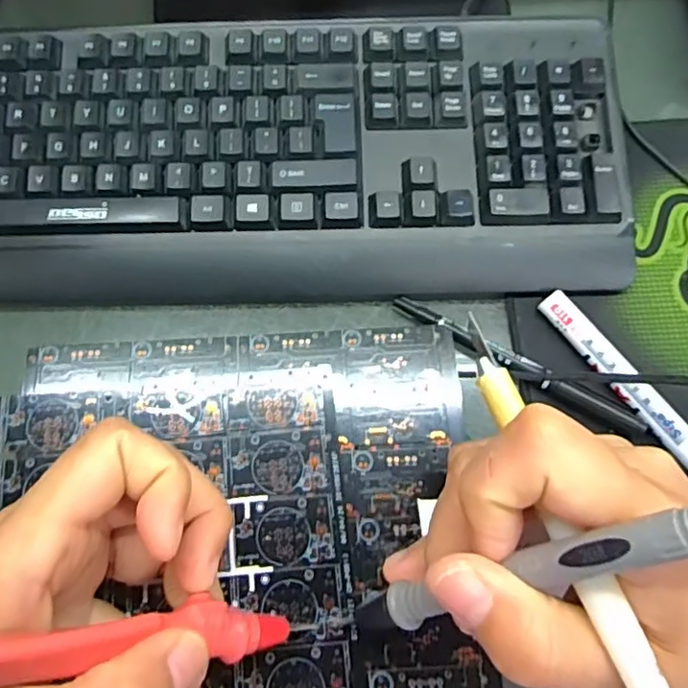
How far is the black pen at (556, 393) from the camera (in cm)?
31.8
